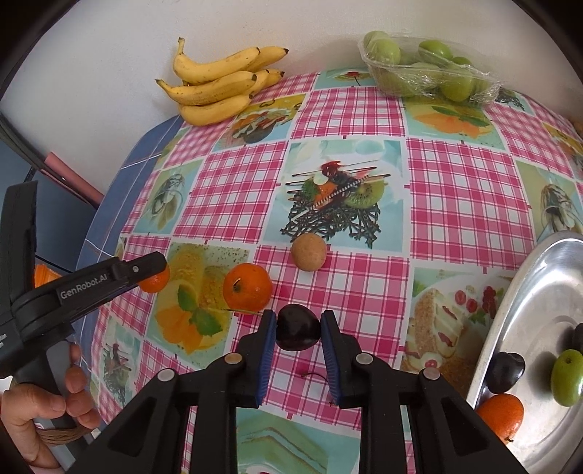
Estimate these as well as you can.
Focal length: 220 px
camera distance: the spot at 400,138 less than the spot at 302,365? Yes or no?
No
I need the actual distance from the spot at 453,142 to the spot at 190,103, not the on-screen one. Answer in mm.
399
which one closer to camera, the spot at 120,315 or the spot at 190,103?
spot at 120,315
Is the spot at 453,142 farther from the camera than the spot at 191,206? Yes or no?
No
What's the distance from my viewpoint to the spot at 343,425, in mm?
118
